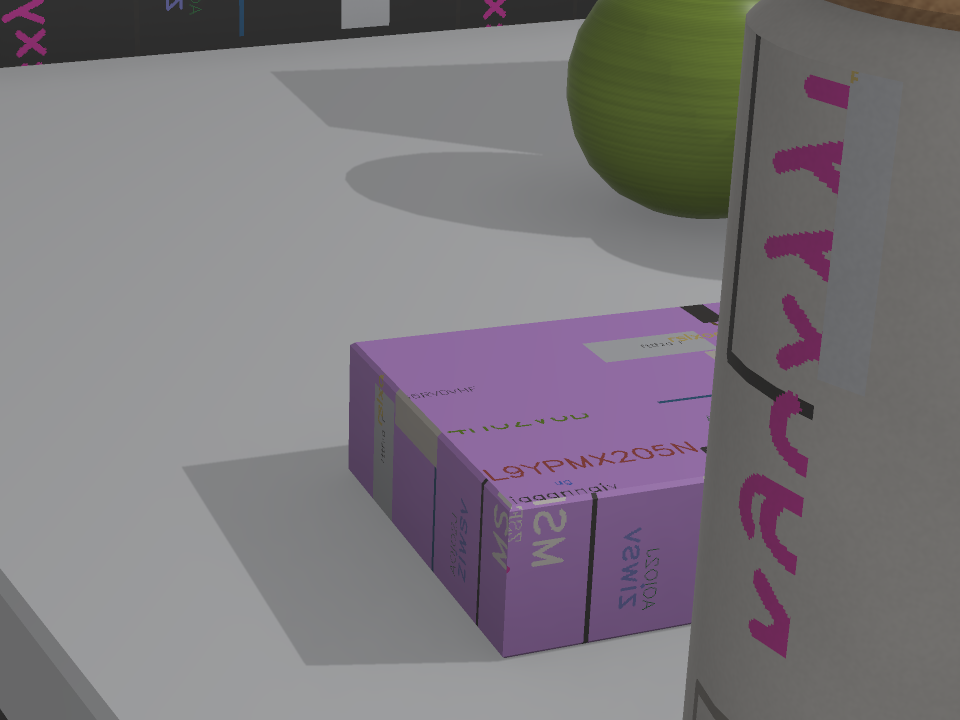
How far is the surface at (611, 305) from the surface at (138, 491) (m)? 0.157 meters
How far is the surface at (433, 454) from the surface at (944, 590) (m)? 0.140 meters
How far is the surface at (157, 441) from the surface at (196, 361) (m)? 0.046 meters
